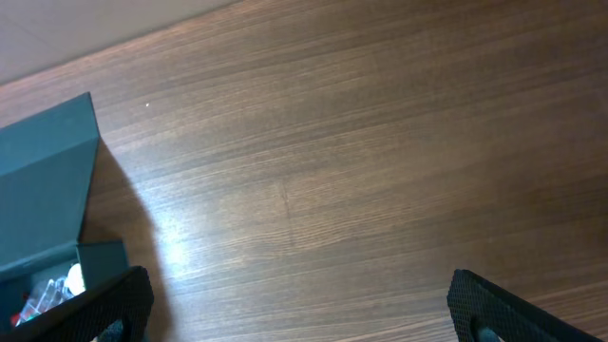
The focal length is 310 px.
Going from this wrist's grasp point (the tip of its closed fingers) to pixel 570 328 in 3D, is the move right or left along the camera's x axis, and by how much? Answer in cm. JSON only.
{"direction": "right", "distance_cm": 5.4}

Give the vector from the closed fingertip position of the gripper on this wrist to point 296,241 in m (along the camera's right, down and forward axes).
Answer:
(-0.005, 0.061, 0.319)

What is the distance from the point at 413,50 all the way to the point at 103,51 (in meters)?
0.483

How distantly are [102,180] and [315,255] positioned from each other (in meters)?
0.339

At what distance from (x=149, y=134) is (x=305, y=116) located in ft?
0.778

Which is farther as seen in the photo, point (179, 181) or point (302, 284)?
point (179, 181)

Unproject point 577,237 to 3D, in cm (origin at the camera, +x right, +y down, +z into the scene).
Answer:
(33.5, 8.2, 37.0)

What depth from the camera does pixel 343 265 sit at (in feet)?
1.317

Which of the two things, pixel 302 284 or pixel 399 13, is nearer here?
pixel 302 284

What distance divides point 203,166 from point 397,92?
0.292m

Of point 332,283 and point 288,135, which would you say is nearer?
point 332,283

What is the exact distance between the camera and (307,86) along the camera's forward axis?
441mm

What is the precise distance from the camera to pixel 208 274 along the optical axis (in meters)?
0.423

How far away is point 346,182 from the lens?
415mm

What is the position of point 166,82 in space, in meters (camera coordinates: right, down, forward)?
(-0.206, -0.135, 0.471)

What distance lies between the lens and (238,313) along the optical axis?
0.410 m

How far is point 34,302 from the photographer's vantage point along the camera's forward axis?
41.5 cm

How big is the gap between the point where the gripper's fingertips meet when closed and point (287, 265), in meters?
0.330

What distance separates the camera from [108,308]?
0.074 meters

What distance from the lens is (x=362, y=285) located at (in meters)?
0.395

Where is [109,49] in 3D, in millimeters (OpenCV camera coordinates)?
(-309, -194, 493)

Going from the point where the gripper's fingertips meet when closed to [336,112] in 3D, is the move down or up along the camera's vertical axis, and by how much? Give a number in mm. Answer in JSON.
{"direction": "up", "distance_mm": 115}

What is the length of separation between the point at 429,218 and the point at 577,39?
0.305m

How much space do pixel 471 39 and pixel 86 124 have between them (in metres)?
0.582

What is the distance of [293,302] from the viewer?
1.323 feet
